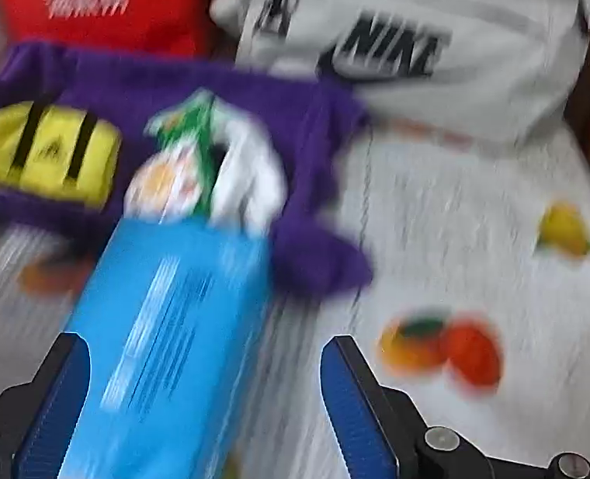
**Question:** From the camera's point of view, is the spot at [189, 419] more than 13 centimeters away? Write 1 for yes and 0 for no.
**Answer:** 1

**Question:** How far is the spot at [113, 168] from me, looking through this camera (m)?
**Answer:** 0.357 meters

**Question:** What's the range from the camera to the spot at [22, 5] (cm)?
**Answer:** 41.4 centimeters

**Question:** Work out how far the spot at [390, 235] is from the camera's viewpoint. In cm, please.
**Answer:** 34.1 centimeters

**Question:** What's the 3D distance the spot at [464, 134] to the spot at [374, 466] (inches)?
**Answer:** 15.4 inches

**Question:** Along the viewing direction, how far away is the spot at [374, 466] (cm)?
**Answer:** 8.0 centimeters

